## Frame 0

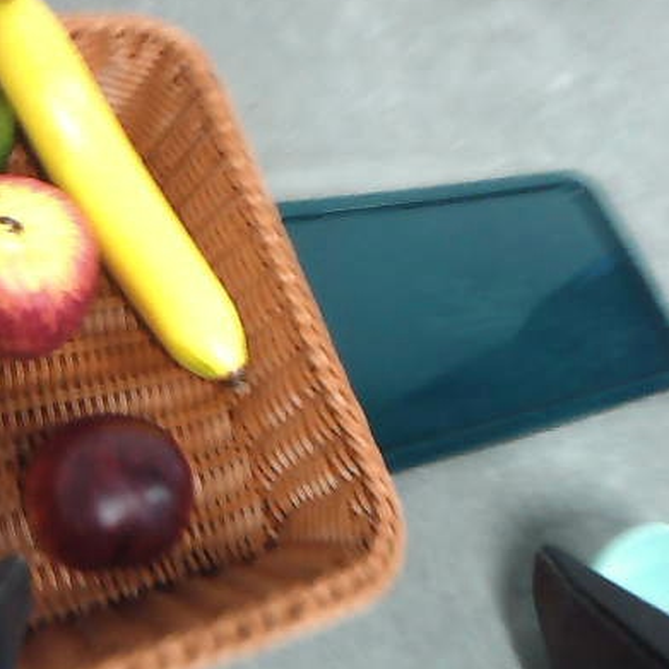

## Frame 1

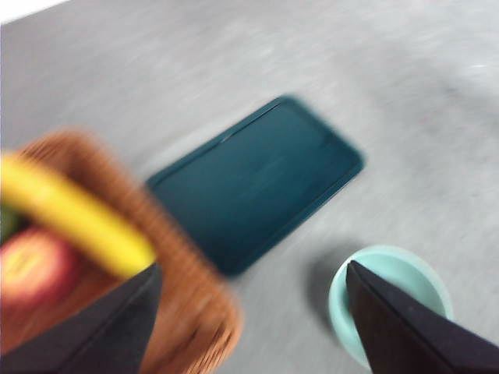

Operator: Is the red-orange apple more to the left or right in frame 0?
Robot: left
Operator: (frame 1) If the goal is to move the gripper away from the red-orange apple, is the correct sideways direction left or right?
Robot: right
